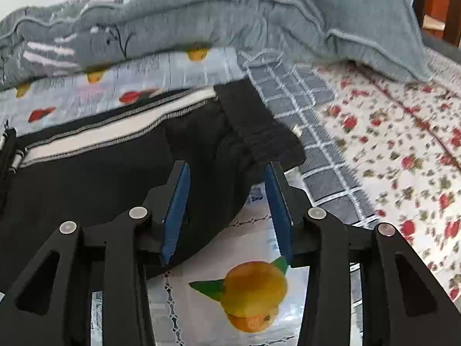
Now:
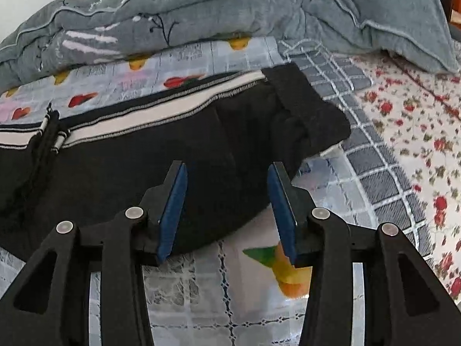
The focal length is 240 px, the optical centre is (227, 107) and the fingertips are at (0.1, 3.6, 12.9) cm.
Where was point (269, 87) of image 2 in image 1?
[218, 107]
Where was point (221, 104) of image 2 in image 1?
[170, 124]
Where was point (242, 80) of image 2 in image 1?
[192, 98]
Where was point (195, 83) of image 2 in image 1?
[147, 101]
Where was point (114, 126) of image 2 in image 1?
[67, 145]
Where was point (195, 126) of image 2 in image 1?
[144, 147]
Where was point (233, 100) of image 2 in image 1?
[182, 121]
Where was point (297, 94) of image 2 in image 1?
[246, 114]
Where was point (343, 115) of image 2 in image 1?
[295, 138]
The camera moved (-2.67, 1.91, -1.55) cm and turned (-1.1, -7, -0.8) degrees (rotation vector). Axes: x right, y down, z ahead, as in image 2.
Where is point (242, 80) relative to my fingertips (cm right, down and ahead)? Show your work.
Same point in image 1: (192, 98)
Lens distortion: small
With the camera's turn undone = (192, 98) rotated by (1.1, 7, 0.8) degrees = (222, 93)
Parallax in x = 222 - 242 = -20 px
Pixels from centre = 222 - 227 = -5 px
Depth = (focal length × move right - pixels from centre × move ahead) / parallax = (240 × (-2.67) - (-5) × (-1.55)) / (-20) = (-640.8 - 7.75) / (-20) = -648.55 / (-20) = 32.4 cm
Right of the camera = (x - centre x) × depth / focal length = (242 - 227) × 32.4 / 240 = 2.0 cm
Down from the camera = (y - centre y) × depth / focal length = (80 - 107) × 32.4 / 240 = -3.6 cm
Offset = (right, down, depth) - fingertips = (2.0, -3.6, 32.4) - (0.1, 3.6, 12.9) = (1.9, -7.2, 19.5) cm
Is that point where the fingertips would close? no
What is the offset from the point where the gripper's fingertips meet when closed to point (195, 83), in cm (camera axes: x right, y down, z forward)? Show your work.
Same point in image 1: (147, 101)
Lens distortion: too large to triangulate
Depth by eye ≈ 36.4 cm
Right of the camera ≈ -5.0 cm
Down from the camera ≈ -3.6 cm
Offset = (right, down, depth) - fingertips = (-5.0, -3.6, 36.4) - (0.1, 3.6, 12.9) = (-5.1, -7.2, 23.5) cm
Is that point where the fingertips would close? no
